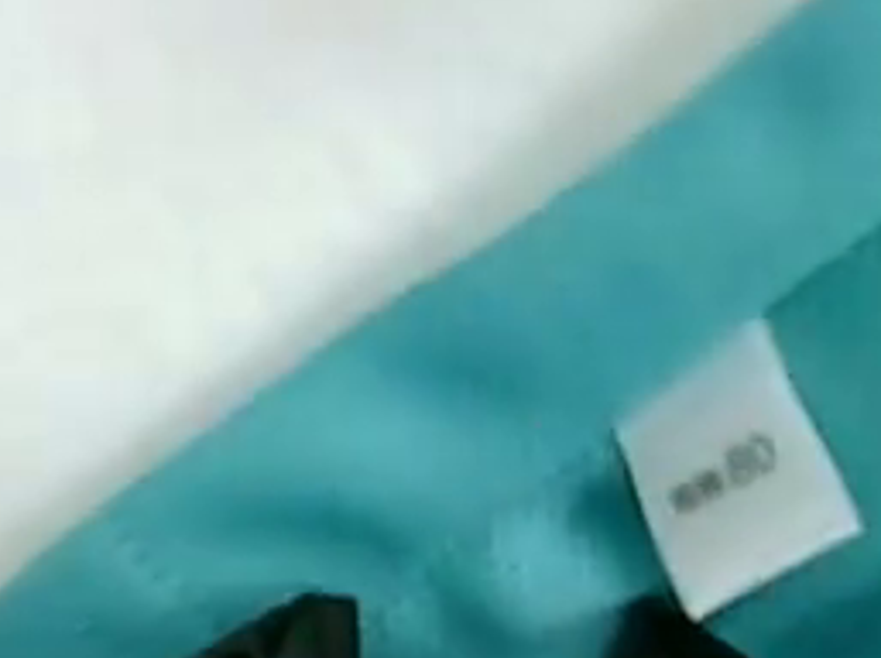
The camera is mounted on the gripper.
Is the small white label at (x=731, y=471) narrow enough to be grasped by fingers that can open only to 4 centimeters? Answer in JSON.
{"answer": true}

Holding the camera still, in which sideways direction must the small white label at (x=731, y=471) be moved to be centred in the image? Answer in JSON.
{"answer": "left"}

